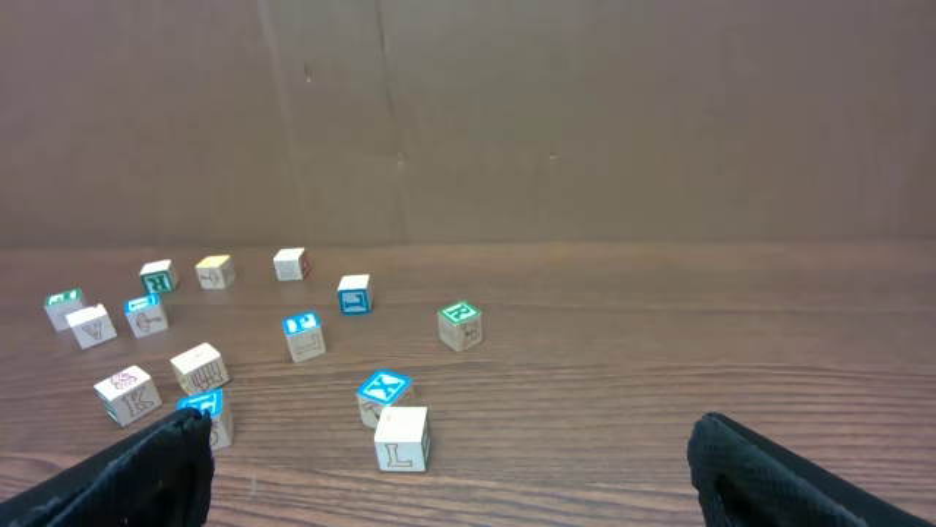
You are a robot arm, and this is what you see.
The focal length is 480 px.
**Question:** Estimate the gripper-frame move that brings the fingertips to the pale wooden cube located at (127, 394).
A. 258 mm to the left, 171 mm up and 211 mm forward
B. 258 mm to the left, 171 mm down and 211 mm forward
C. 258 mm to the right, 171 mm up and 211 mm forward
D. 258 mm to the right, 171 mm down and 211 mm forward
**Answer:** B

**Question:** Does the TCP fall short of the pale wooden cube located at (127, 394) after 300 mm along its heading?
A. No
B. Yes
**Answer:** A

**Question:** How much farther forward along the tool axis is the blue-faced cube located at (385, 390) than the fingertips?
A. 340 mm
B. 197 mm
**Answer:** B

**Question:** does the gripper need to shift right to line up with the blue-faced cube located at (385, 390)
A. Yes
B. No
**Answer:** B

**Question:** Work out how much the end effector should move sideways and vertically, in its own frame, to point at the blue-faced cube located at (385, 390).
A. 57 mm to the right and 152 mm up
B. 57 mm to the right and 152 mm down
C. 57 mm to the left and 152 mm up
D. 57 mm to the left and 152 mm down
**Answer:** D

